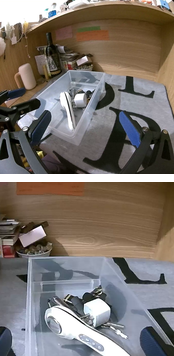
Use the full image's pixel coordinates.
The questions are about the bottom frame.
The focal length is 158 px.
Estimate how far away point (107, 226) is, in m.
0.50
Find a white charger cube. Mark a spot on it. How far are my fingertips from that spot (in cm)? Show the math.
Where the fingertips would meet: pixel (75, 324), depth ≈ 13.1 cm
White charger cube: pixel (96, 310), depth ≈ 23.6 cm
Forward = object depth - fingertip depth = 23.6 - 13.1 = 10.5 cm
Right of the fingertips ≈ 3.2 cm
Down from the fingertips ≈ 0.6 cm
Straight-line distance = √(forward² + right² + down²) = √(10.5² + 3.2² + 0.6²) = 11.0 cm
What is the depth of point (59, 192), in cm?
41.8
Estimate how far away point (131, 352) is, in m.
0.22
